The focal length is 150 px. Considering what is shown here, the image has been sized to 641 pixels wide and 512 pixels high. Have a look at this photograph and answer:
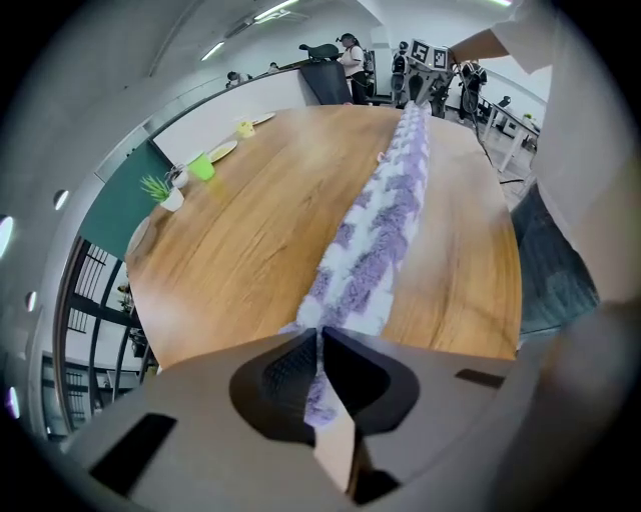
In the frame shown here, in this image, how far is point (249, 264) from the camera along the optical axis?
0.659 feet

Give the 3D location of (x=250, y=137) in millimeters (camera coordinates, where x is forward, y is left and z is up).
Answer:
(459, 262, 448)

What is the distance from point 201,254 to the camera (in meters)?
0.228

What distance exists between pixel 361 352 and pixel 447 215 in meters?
0.237

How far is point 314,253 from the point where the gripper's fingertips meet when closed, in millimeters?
99

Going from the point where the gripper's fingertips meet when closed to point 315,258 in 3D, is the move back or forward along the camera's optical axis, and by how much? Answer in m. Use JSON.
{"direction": "forward", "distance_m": 0.077}

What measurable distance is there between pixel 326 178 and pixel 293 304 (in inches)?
8.62

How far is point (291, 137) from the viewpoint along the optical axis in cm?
37.8

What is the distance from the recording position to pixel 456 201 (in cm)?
19.6

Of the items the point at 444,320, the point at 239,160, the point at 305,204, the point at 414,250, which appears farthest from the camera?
the point at 239,160

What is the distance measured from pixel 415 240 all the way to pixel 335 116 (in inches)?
21.32

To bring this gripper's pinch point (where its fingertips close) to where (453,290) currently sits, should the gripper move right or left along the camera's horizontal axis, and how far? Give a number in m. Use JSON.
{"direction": "right", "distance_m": 0.148}

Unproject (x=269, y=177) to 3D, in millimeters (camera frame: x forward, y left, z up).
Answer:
(290, 105, 164)

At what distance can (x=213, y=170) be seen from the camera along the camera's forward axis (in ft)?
1.188

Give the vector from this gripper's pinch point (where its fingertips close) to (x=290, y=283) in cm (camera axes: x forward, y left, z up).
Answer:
(6.8, 4.3, 1.9)

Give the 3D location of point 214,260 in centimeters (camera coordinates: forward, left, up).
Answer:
(21.6, 17.0, -0.9)

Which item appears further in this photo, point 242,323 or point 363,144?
point 363,144

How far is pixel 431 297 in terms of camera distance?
14.4 centimetres

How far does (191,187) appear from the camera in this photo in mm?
366

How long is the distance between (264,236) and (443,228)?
0.261 meters

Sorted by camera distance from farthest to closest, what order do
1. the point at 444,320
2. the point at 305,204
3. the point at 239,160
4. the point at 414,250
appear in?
the point at 239,160, the point at 305,204, the point at 414,250, the point at 444,320

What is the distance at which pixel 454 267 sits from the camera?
0.153 metres

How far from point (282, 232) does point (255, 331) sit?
0.137 metres

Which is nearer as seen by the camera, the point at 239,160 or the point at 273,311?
the point at 273,311

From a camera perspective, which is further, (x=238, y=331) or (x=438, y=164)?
(x=438, y=164)

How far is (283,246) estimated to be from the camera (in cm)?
20.4

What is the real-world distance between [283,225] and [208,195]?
0.264 m
